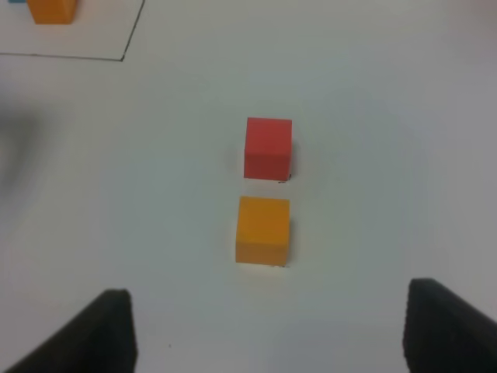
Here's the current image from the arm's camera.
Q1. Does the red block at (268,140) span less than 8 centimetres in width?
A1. Yes.

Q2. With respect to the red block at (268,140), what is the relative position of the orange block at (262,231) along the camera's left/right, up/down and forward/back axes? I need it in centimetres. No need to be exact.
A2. Left: 1 centimetre, down: 8 centimetres and back: 5 centimetres.

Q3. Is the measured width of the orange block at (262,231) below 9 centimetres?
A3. Yes.

